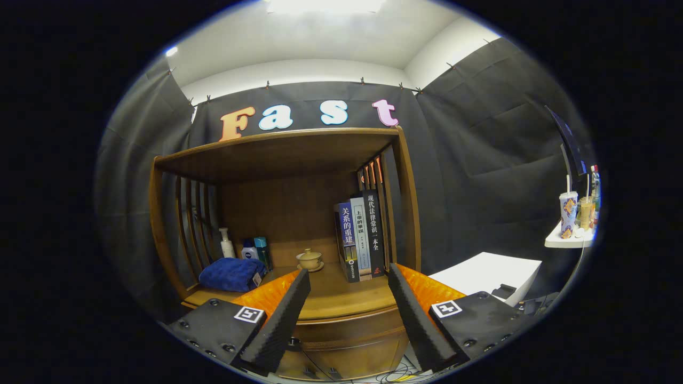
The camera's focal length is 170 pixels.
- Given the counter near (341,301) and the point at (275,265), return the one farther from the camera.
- The point at (275,265)
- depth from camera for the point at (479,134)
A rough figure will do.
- 82 centimetres
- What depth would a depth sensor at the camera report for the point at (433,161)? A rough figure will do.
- 109 centimetres
